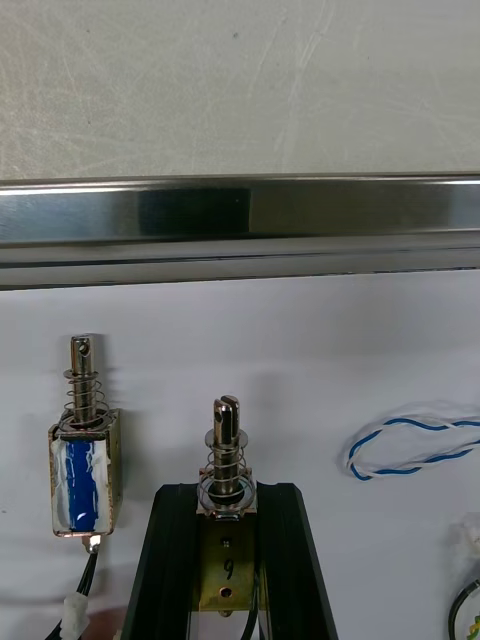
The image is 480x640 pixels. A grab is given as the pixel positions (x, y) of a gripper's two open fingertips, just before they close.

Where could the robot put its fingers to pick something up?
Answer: [[16, 428], [159, 424]]

